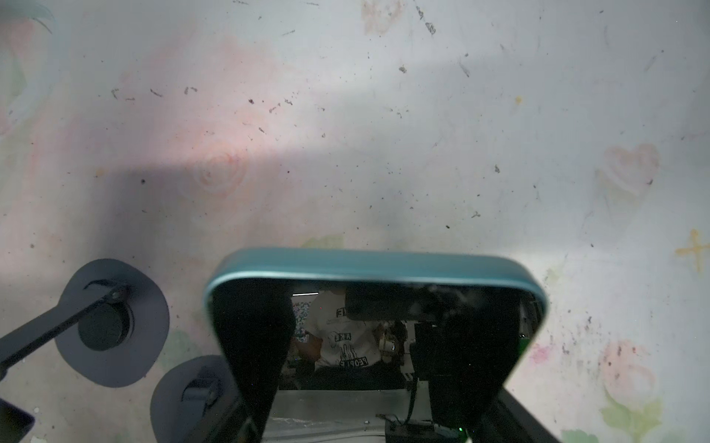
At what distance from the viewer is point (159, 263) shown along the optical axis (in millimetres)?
180

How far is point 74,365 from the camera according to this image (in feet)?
0.600

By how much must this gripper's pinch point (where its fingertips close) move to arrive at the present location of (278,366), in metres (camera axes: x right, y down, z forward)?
(-0.024, -0.013, -0.020)

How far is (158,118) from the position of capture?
17.9 cm

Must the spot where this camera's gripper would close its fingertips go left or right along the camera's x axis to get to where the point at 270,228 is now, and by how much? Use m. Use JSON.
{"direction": "left", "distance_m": 0.063}

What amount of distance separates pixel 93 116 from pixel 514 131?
298 mm

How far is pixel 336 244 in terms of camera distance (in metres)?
0.174

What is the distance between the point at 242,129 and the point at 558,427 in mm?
293

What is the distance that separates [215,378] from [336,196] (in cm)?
14.8

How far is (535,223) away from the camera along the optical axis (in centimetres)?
16.8

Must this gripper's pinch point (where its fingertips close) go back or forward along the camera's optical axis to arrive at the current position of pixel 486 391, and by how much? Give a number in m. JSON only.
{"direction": "back", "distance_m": 0.029}

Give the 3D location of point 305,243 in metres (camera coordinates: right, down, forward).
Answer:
(-0.039, 0.008, 0.176)

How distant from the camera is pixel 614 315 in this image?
0.169 m

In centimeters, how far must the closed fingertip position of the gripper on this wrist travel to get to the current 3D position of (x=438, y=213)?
11.2

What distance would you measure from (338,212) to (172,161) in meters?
0.125

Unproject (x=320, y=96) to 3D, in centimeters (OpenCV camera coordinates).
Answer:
(-2.8, -8.8, 17.4)

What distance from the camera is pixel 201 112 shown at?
0.178 metres

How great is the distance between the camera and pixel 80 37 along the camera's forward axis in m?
0.181

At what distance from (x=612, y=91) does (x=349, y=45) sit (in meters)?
0.179

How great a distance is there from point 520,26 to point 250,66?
186 mm

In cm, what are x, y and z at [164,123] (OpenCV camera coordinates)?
(-14.1, -7.2, 17.9)

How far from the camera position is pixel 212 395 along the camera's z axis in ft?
0.552
